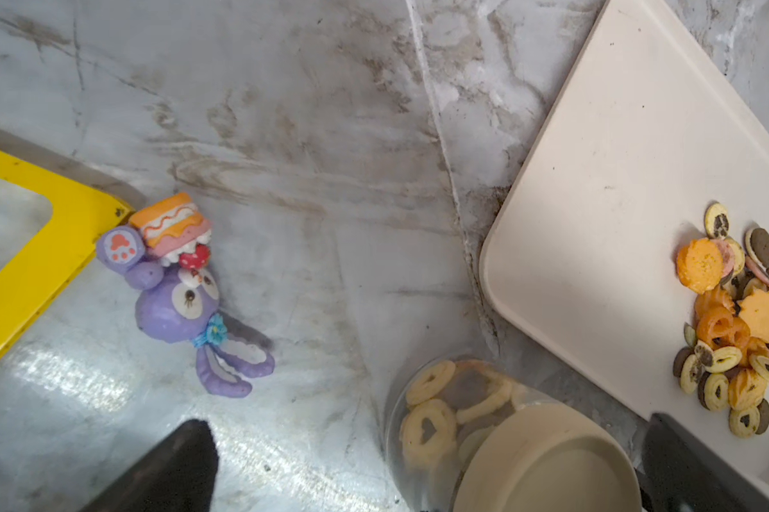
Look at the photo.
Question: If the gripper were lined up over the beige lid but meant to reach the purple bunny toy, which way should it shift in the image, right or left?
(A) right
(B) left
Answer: B

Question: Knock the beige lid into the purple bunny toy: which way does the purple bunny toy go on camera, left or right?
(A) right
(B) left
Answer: B

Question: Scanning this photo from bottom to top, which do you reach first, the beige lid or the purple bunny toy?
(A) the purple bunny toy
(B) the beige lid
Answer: B

